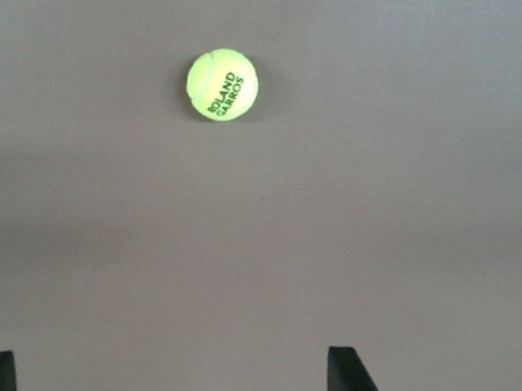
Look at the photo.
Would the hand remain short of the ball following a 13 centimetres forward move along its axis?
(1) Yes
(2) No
(1)
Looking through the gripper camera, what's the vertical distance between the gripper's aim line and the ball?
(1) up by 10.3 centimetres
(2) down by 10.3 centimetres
(1)
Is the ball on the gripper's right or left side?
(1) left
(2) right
(2)
